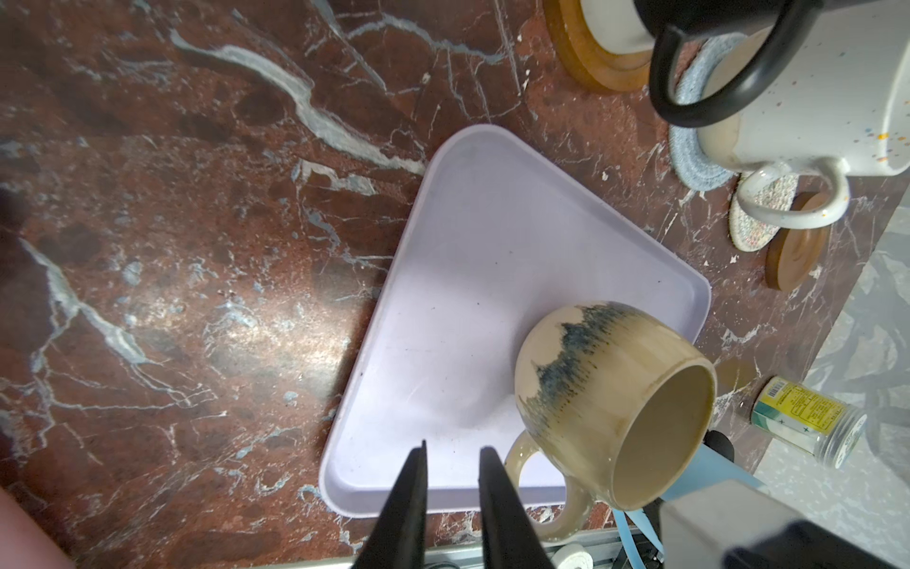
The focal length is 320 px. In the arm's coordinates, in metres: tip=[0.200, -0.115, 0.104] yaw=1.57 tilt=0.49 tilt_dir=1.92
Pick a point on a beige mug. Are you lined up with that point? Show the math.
Beige mug: pixel (614, 382)
Spot straight below the gripper: (373, 335)
Gap right in the image ~ 0.097 m
Gap up in the image ~ -0.012 m
Image right, in the arm's axes = (cos(yaw), sin(yaw)) = (cos(1.57), sin(1.57)) = (0.001, 1.000)
Image up, in the arm's axes = (-sin(yaw), cos(yaw)) = (-1.000, 0.001)
Move = gap right * image right + gap up * image up = 0.097 * (0.001, 1.000) + (-0.012) * (-1.000, 0.001) = (0.012, 0.097) m
Goal = tip + move = (0.200, -0.115) + (0.012, 0.097) = (0.212, -0.018) m
Length of the move = sqrt(0.012**2 + 0.097**2) = 0.098 m
Lined up (within 0.02 m)? 0.098 >= 0.02, so no
